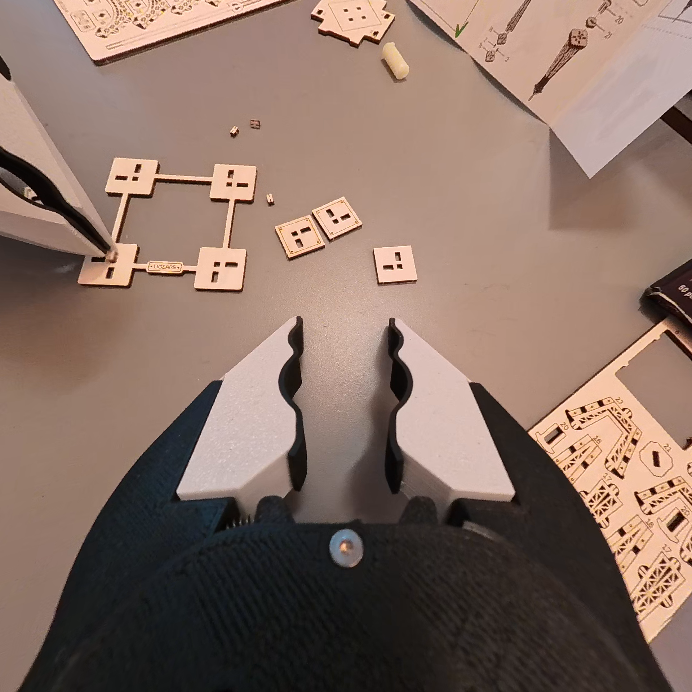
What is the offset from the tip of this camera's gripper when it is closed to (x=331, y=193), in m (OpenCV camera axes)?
(-0.009, -0.080, 0.028)

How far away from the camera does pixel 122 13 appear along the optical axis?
0.687 feet

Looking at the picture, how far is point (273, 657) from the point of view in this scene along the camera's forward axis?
39 mm

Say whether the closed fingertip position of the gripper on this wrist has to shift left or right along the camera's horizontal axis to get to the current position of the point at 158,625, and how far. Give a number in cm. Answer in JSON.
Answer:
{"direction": "left", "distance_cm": 2.7}

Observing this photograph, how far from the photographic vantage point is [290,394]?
0.10m

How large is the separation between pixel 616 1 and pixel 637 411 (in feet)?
0.76

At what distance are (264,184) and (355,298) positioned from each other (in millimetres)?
94

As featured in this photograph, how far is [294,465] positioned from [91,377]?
0.13 meters

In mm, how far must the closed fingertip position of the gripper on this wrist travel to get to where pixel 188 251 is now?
98

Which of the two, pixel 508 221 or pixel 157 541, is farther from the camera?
pixel 508 221

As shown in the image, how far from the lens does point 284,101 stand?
19.9 cm

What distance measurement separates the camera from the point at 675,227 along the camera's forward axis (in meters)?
0.19

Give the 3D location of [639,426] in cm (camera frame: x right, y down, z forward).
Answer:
(15.0, 4.1, 14.9)

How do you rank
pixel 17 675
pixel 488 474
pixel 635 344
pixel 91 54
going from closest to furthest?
1. pixel 488 474
2. pixel 17 675
3. pixel 635 344
4. pixel 91 54

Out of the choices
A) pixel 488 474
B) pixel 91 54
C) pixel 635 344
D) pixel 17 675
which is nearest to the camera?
pixel 488 474

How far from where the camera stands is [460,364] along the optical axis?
0.15 meters

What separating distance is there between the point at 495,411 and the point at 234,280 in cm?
13.9

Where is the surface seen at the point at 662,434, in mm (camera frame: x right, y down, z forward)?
(162, 45, 148)

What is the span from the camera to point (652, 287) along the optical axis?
166mm

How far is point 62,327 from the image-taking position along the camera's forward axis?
5.81 inches

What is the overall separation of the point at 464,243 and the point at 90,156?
234 millimetres

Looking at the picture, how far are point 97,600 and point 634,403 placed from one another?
0.716ft

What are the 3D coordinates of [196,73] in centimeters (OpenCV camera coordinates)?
(-10.4, -18.9, 20.1)

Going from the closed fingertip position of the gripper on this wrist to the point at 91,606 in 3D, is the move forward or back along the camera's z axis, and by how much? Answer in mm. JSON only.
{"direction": "back", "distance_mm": 107}

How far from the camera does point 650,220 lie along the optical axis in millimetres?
189

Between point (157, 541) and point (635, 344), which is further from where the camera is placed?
point (635, 344)
